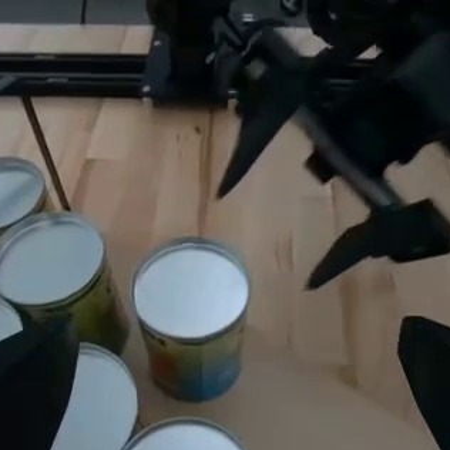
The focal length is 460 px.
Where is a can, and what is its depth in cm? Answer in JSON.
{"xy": [191, 282], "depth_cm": 26.0}
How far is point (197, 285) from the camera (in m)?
0.258
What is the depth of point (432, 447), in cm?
29.5
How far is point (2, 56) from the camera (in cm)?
63.8
